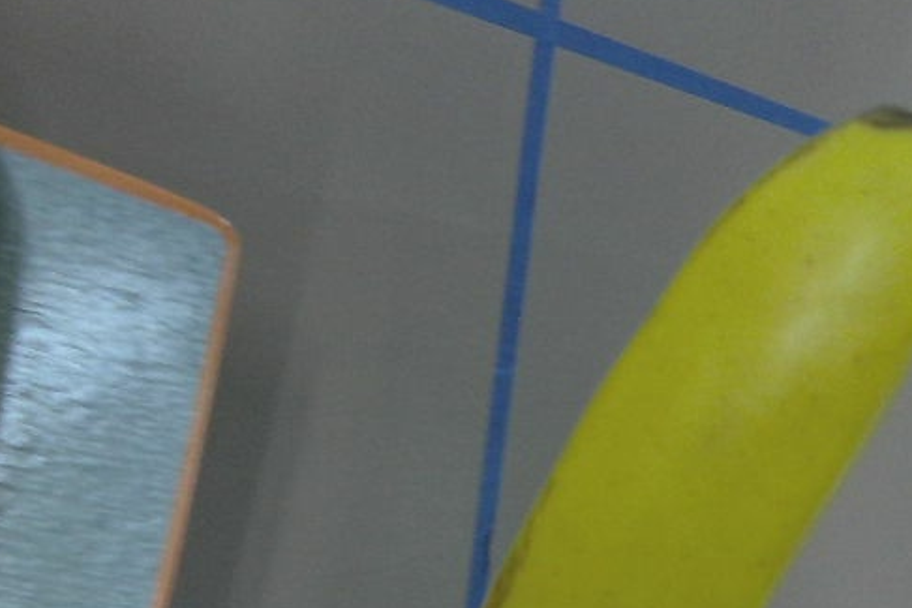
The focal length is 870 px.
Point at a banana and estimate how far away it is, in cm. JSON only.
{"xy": [721, 434], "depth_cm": 10.6}
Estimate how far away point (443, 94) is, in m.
0.316
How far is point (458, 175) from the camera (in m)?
0.324
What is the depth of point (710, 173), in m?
0.388
